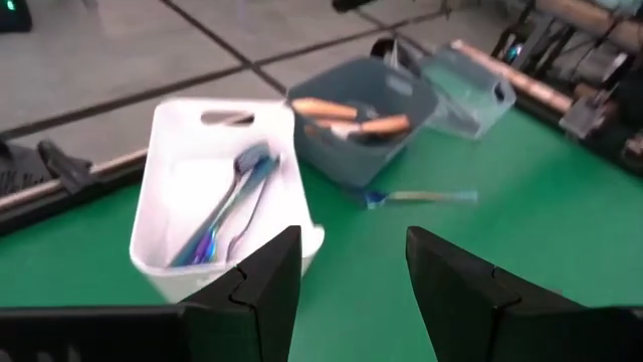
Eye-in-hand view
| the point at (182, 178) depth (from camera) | 35 centimeters |
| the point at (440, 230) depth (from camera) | 40 centimeters |
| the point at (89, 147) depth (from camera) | 143 centimeters |
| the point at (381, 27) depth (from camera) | 305 centimeters |
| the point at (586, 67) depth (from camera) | 227 centimeters |
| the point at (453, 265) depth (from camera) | 8 centimeters |
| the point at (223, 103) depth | 35 centimeters |
